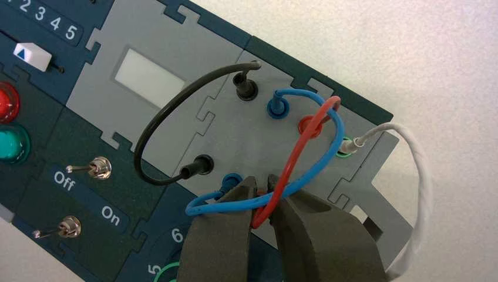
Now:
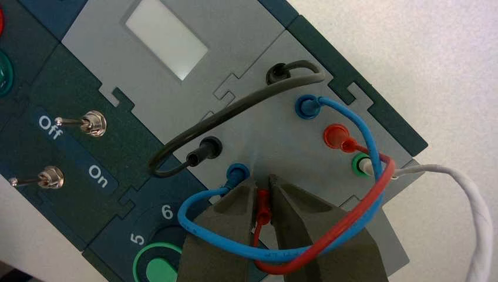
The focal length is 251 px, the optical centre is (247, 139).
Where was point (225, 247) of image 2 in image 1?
on the gripper
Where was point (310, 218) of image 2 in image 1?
on the gripper
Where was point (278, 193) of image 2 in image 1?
on the gripper
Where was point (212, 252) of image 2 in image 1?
on the gripper
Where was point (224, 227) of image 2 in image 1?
on the gripper
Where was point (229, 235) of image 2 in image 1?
on the gripper
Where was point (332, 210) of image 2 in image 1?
on the gripper
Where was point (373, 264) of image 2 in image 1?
on the gripper
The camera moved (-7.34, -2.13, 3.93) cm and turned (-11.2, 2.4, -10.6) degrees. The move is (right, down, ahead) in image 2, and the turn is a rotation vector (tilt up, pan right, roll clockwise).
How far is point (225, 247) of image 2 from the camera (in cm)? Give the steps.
In image 1: it moves with the camera, so can't triangulate
Depth by eye ≈ 6.9 cm
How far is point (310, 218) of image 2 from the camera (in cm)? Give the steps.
In image 1: it moves with the camera, so can't triangulate
Depth by eye ≈ 8.3 cm
